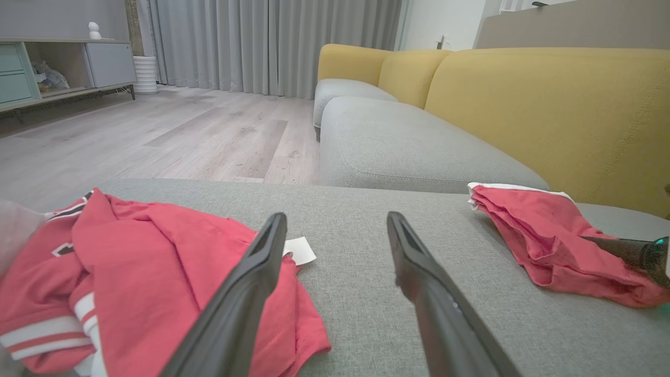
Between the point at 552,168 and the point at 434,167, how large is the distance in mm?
373

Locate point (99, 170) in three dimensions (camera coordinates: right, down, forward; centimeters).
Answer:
(-103.9, -13.1, 108.7)

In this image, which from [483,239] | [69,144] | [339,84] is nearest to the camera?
[483,239]

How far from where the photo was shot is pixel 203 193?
330 mm

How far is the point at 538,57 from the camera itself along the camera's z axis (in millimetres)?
797

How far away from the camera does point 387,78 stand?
2234mm

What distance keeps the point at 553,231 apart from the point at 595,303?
71 mm

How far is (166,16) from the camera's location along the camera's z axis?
110.51 inches

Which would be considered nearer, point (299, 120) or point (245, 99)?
point (299, 120)

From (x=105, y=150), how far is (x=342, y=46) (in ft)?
7.023

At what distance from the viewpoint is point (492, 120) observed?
93.6 cm

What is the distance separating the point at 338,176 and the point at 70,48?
93.91 inches

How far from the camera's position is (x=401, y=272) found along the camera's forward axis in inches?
3.47

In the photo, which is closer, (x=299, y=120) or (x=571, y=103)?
(x=571, y=103)

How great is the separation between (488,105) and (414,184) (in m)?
0.660

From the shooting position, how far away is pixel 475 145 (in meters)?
0.754

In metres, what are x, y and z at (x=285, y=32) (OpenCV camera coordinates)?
(-0.604, -2.015, 3.010)

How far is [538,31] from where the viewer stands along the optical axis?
44.16 inches

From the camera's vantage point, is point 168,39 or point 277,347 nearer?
point 277,347

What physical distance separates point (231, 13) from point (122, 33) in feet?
3.749

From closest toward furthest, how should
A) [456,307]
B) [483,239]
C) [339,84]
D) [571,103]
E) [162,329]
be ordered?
1. [456,307]
2. [162,329]
3. [483,239]
4. [571,103]
5. [339,84]

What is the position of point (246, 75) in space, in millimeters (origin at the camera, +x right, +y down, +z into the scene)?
(-1123, -1574, 3187)

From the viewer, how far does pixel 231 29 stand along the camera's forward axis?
293.4 cm
